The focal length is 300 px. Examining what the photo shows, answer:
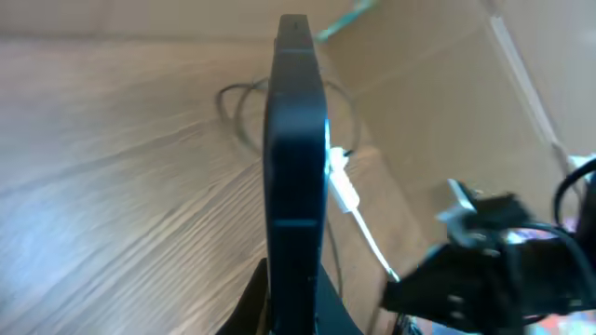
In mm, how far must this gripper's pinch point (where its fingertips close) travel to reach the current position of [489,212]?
185

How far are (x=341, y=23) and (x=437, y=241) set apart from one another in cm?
80.1

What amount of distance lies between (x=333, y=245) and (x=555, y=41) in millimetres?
748

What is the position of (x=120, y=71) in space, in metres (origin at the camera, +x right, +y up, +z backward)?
(-0.249, 0.135, -0.419)

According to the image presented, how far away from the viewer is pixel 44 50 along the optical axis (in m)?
0.355

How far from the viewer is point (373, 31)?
925mm

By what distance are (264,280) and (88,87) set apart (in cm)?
41.4

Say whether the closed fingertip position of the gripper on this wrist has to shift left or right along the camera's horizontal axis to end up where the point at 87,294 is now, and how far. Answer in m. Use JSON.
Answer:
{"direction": "left", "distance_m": 0.211}

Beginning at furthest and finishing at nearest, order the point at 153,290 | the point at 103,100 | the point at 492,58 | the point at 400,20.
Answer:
the point at 400,20 → the point at 492,58 → the point at 103,100 → the point at 153,290

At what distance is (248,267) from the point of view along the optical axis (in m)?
0.456

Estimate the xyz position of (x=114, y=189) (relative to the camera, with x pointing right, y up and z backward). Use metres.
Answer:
(-0.219, -0.025, -0.356)

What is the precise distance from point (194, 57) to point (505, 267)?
535 millimetres

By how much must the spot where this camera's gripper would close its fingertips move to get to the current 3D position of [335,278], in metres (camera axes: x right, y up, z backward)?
(0.074, -0.187, -0.508)

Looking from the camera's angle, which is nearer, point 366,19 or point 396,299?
point 396,299

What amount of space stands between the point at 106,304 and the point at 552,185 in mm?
1066

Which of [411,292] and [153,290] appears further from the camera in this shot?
[153,290]

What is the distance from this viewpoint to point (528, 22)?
29.81 inches

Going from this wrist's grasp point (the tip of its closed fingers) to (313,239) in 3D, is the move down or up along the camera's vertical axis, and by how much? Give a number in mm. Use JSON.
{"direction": "up", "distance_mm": 20}

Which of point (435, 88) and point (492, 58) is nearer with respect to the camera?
point (492, 58)

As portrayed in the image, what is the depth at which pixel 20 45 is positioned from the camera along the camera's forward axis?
1.111 feet

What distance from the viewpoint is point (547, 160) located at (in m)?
0.834

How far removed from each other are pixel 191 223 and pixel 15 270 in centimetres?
18.1

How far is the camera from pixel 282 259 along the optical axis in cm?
6.0

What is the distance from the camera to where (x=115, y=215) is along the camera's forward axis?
347 mm

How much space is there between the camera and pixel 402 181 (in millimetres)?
1037

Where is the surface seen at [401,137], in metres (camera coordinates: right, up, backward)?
(0.336, 0.100, -0.990)

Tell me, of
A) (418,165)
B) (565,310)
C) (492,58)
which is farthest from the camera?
(418,165)
